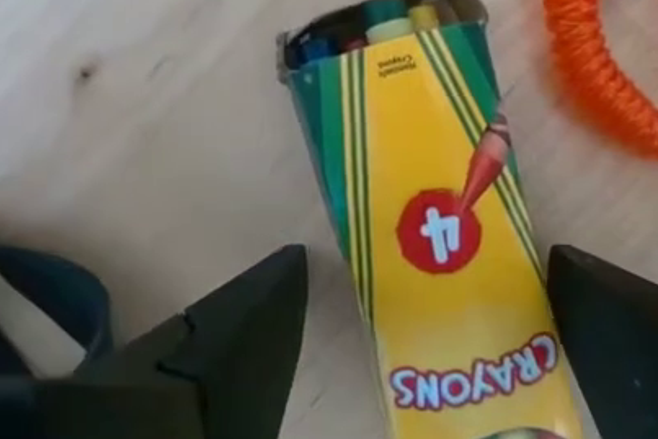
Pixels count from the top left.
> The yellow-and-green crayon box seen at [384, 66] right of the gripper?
no
